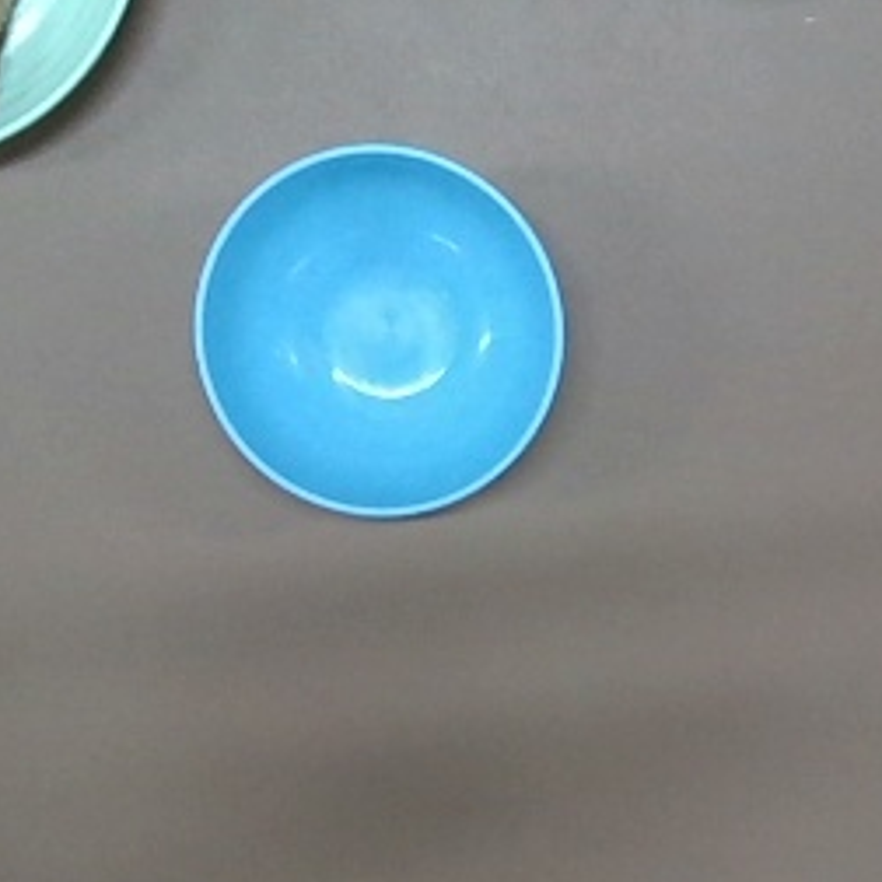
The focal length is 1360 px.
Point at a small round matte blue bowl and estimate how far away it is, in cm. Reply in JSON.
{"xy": [376, 306], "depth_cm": 53.4}
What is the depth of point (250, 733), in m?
0.577
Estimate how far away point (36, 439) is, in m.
0.549
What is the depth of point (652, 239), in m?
0.543
